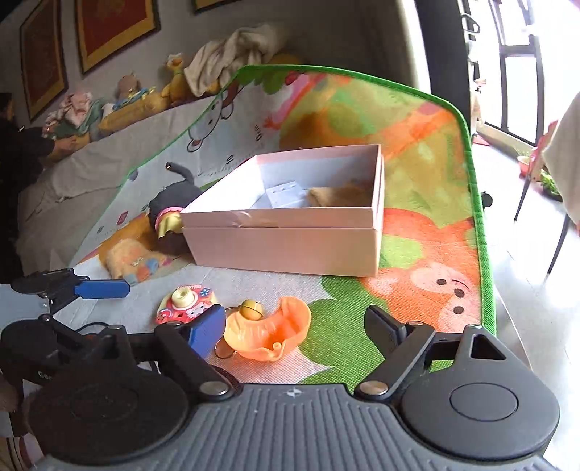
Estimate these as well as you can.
Q1. Work out how far the spot at (201, 198) is from the camera's viewpoint. (Unit: cm) A rough figure will do.
A1. 29 cm

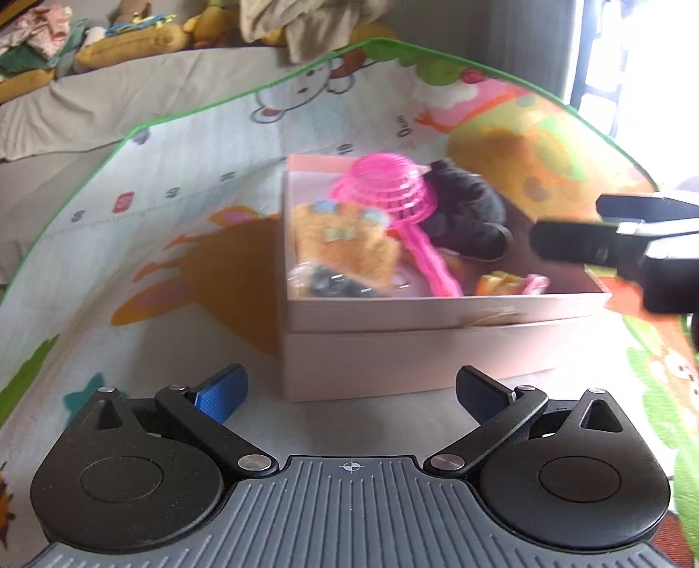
Q2. Work out how far the spot at (190, 264) is from the camera's viewpoint. (Unit: cm) A rough figure will do.
A2. 24 cm

